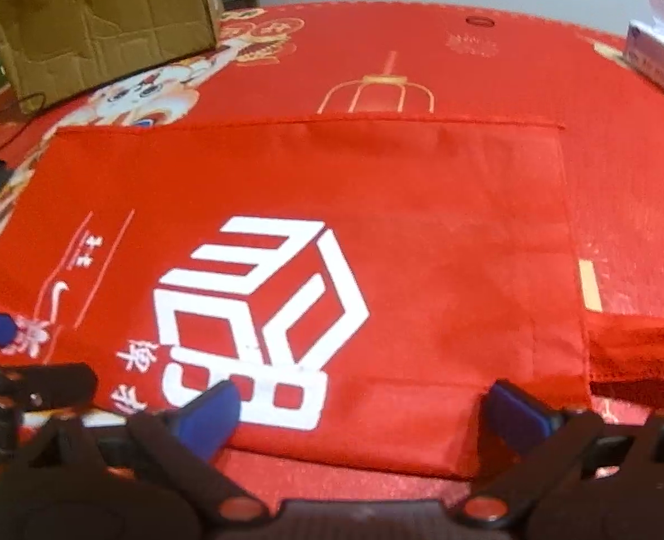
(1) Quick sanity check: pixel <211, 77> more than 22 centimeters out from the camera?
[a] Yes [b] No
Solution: [a] Yes
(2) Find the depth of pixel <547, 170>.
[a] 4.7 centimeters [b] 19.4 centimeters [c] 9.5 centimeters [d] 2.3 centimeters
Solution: [b] 19.4 centimeters
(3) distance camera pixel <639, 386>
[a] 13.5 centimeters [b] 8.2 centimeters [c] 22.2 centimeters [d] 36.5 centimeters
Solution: [a] 13.5 centimeters
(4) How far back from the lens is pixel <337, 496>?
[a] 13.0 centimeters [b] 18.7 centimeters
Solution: [a] 13.0 centimeters
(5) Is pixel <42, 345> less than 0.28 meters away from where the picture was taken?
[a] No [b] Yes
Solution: [b] Yes
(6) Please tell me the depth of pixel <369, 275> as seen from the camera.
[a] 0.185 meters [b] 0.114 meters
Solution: [a] 0.185 meters
